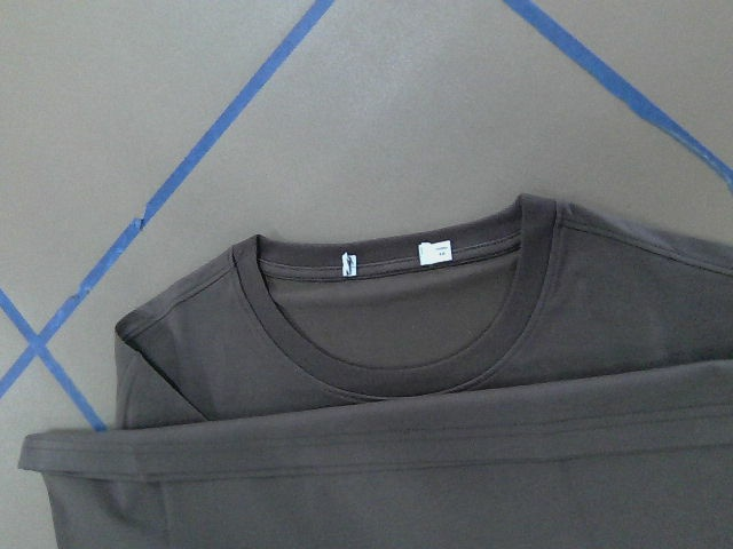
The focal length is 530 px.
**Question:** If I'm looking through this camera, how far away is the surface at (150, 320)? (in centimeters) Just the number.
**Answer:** 36.5

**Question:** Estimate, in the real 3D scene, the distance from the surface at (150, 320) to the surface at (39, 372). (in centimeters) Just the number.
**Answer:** 10.6

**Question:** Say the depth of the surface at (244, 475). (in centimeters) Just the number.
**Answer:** 34.4

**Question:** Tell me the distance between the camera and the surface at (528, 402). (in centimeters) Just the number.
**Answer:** 30.2

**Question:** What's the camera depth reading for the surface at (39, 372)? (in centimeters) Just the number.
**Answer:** 39.2

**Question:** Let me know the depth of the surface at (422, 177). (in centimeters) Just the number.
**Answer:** 32.1

